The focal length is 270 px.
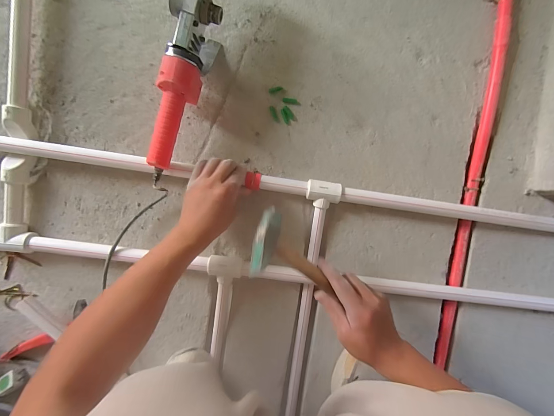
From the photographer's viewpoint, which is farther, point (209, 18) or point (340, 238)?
point (340, 238)

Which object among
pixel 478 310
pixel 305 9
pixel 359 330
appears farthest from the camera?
pixel 478 310

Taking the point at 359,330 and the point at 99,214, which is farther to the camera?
the point at 99,214

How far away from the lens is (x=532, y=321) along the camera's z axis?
0.532 metres

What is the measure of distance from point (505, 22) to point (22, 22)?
32.43 inches

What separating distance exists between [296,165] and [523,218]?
441 mm

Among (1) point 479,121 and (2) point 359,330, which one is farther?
(1) point 479,121

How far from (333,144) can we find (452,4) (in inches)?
13.02

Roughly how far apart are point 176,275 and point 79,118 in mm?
338

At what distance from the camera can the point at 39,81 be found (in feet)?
1.549

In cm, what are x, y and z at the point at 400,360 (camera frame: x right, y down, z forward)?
(16.2, 20.0, 35.1)

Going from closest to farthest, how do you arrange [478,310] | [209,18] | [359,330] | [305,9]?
[359,330] → [209,18] → [305,9] → [478,310]

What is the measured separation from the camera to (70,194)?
0.484 metres

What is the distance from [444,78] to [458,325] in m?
0.479

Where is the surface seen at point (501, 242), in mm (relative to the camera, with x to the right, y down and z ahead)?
(435, 66, 519)

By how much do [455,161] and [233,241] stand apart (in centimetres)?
44.5

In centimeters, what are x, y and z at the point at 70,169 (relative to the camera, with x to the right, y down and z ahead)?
(-37.1, -6.9, 48.0)

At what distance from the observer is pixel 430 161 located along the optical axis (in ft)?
1.651

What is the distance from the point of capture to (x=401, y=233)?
0.514 meters

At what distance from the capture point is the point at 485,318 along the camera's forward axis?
53.2 centimetres

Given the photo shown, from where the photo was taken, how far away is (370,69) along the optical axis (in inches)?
19.29

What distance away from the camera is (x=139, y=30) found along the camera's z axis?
18.37 inches

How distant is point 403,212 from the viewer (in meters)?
0.510
